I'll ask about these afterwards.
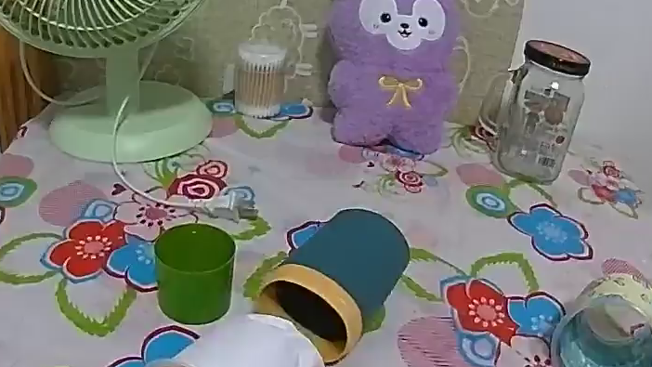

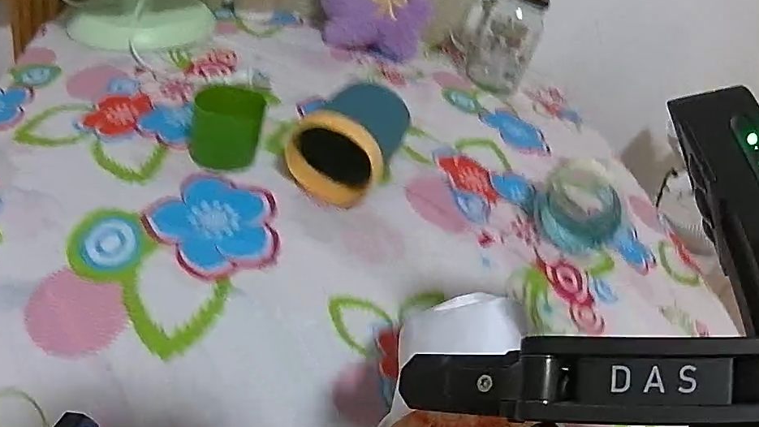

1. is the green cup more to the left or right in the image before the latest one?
left
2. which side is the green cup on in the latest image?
left
